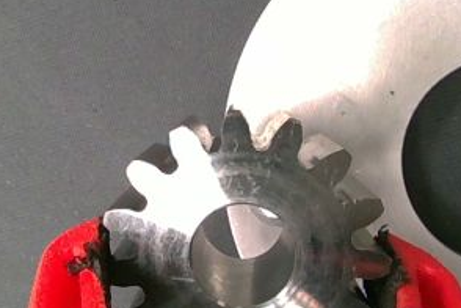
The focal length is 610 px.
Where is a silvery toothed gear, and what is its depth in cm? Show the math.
Pixel: (264, 299)
Edge pixels: (114, 274), (368, 235)
Apparent size = sqrt((368 - 114)**2 + (274 - 235)**2) = 257 px
Real size ~ 3.8 cm
Depth = focal length * real size / apparent size = 610 * 3.8 / 257 = 9.0 cm
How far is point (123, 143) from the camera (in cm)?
16.3
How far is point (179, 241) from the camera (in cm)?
8.6
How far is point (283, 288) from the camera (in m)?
0.084
